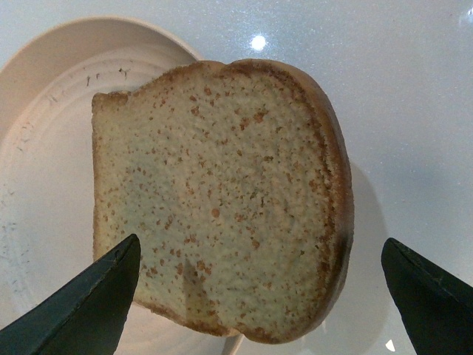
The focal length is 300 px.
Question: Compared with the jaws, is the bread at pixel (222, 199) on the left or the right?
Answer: left

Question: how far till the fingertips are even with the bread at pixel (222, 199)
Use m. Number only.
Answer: 0.018

